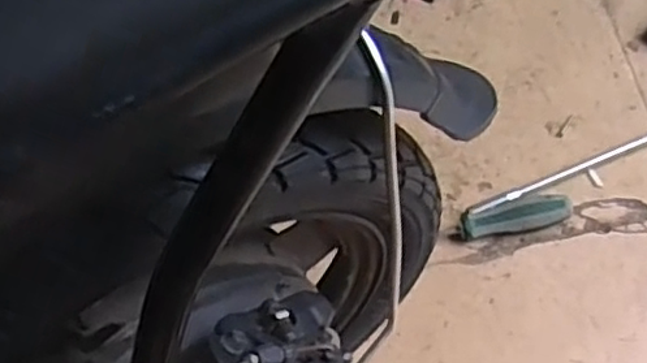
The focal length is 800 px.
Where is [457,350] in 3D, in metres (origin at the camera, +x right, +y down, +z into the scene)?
(0.109, 0.136, 0.630)

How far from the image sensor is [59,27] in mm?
199

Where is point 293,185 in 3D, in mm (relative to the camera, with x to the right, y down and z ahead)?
(-12, 2, 366)

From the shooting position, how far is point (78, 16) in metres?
0.20

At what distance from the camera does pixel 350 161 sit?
37.7 cm

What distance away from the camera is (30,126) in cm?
19.9

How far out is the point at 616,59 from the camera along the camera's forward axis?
75.6 cm

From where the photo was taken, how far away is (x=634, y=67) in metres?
0.75

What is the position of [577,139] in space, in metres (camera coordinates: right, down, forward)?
(0.233, -0.039, 0.713)

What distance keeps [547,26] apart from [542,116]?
109mm

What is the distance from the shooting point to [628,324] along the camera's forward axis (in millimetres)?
616

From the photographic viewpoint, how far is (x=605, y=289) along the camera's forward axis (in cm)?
63.5

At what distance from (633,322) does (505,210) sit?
5.51 inches

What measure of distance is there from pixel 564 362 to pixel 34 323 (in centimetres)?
41.9

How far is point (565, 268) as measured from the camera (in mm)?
650

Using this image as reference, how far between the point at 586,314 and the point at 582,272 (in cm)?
3.7
